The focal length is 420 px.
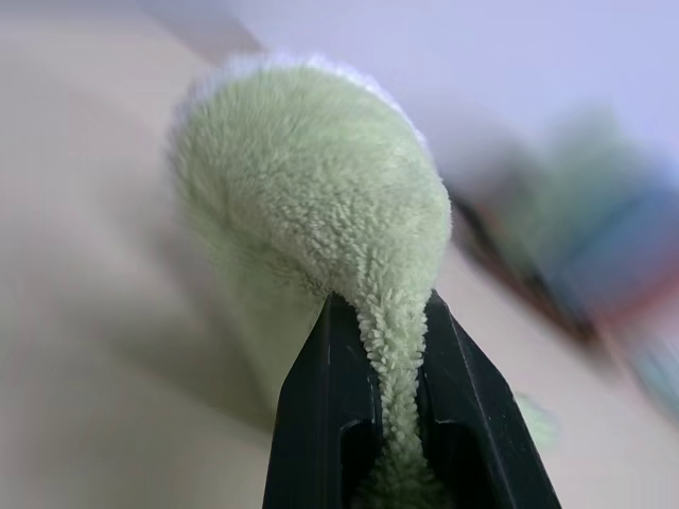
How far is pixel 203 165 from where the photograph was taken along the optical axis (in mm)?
92

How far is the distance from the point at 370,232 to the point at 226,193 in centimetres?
3.6

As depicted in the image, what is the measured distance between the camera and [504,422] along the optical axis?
2.30 inches

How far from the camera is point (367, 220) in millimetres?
73

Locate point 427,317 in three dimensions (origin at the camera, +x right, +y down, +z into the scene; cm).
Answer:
(1.5, 1.0, 6.9)

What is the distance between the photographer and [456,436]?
57 millimetres

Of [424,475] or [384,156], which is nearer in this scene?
[424,475]

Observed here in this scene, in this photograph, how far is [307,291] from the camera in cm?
10.5

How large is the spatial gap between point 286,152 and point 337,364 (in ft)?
0.138

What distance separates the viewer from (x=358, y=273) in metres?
0.070

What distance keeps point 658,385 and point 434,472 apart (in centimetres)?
61.4

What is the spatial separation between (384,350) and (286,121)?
50 mm

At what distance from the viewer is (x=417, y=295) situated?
69 mm

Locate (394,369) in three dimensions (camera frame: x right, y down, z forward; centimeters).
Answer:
(0.8, 1.7, 6.3)

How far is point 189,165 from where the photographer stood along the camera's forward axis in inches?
3.82

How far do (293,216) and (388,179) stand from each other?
0.063 ft

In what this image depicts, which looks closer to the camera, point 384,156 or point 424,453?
point 424,453

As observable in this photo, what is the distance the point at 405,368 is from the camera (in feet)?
0.207

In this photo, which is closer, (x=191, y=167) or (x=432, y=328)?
(x=432, y=328)

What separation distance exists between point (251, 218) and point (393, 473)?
0.055 m

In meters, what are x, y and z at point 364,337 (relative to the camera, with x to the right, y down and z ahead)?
(0.004, 0.013, 0.066)
